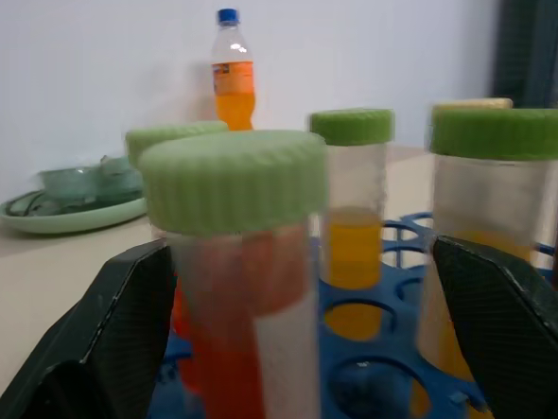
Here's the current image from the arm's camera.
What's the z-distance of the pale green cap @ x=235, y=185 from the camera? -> About 63 mm.
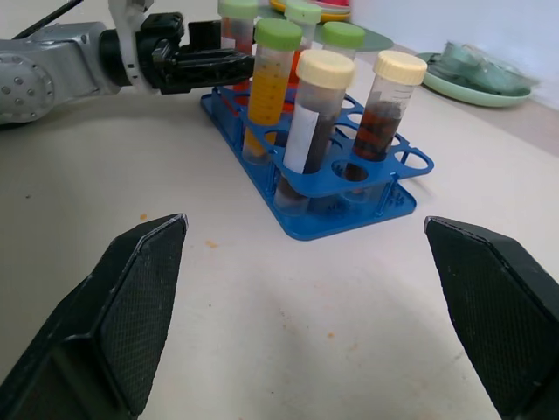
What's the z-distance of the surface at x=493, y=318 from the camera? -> About 71 mm.
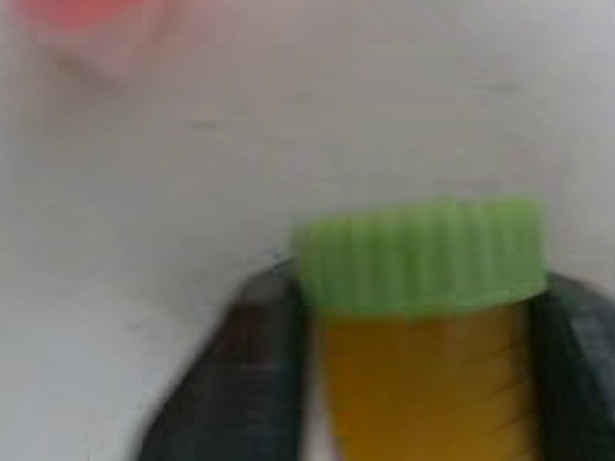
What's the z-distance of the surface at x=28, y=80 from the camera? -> About 107 mm.
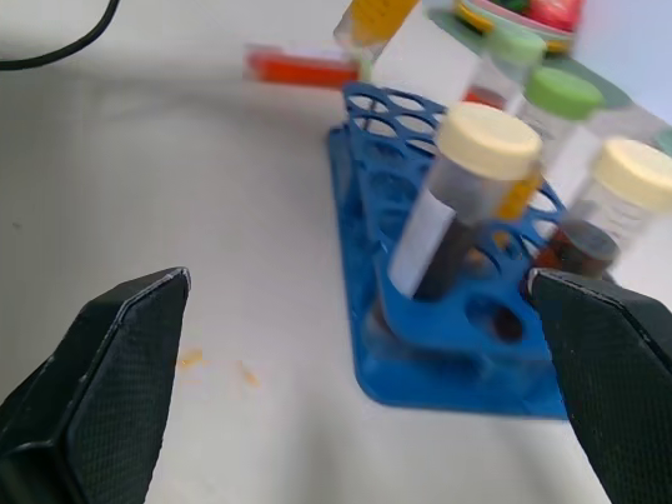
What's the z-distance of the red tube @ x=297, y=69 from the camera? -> About 436 mm.
